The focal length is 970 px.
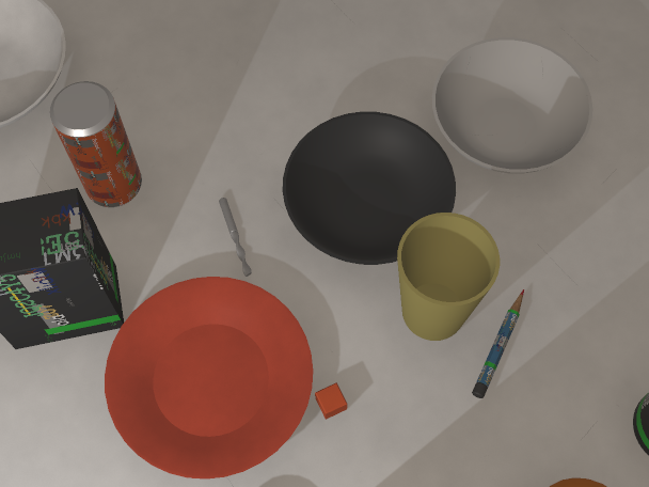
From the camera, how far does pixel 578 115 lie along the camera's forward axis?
0.891m

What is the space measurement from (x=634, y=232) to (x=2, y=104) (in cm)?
60.6

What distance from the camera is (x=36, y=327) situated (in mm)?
794

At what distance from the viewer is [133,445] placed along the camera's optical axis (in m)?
0.773

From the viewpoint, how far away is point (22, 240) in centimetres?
70.5

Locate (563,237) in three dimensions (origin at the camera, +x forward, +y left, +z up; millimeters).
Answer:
(871, -214, 5)

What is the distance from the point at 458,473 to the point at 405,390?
80mm

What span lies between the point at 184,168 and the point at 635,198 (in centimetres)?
41.7

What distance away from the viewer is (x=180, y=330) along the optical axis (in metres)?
0.830

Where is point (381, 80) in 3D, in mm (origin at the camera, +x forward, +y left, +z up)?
(942, -56, 159)

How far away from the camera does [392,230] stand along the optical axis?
87.0 centimetres

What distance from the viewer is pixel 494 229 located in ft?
2.870

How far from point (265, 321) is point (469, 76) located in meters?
0.309

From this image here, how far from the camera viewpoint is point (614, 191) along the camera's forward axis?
0.890 metres

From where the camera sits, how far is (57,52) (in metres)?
0.929

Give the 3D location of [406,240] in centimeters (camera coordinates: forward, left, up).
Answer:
(74.9, -6.3, 0.2)
